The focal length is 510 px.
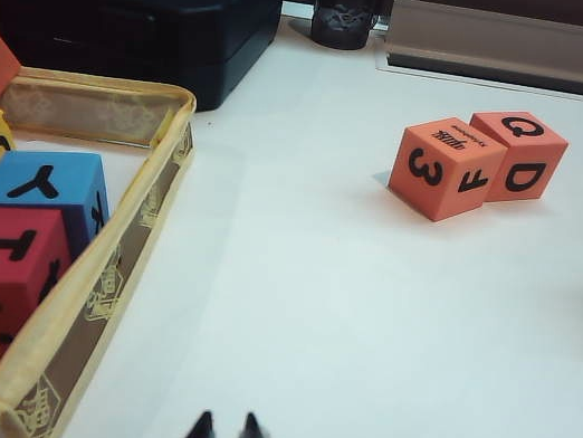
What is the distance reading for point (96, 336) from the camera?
0.23 meters

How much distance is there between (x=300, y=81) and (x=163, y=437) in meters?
0.41

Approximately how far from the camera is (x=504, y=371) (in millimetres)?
262

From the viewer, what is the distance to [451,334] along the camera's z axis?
10.95 inches

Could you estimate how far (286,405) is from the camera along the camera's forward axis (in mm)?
230

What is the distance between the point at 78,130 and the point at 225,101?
0.464ft

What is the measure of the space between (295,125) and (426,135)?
13.6 centimetres

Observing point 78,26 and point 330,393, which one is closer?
point 330,393

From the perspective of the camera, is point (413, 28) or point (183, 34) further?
point (413, 28)

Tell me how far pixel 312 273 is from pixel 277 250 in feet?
0.09

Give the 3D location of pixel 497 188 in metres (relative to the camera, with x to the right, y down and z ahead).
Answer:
(0.154, -0.023, 0.386)

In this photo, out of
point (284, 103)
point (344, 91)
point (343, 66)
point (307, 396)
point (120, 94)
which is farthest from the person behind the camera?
point (343, 66)

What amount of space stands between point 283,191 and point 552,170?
205 mm

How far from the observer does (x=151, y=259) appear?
0.966 feet

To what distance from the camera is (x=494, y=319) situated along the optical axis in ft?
0.96

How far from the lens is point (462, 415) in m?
0.24

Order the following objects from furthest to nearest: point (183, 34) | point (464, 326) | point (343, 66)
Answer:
1. point (343, 66)
2. point (183, 34)
3. point (464, 326)

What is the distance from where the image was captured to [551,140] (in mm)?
376

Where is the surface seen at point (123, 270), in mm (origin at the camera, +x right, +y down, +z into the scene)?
(-88, 27, 262)

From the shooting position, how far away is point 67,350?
20.7 cm

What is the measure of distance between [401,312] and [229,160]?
7.20 inches

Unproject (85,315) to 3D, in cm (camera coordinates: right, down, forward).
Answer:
(-9.1, 4.3, 22.3)

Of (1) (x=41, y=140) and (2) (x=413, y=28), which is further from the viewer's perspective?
(2) (x=413, y=28)
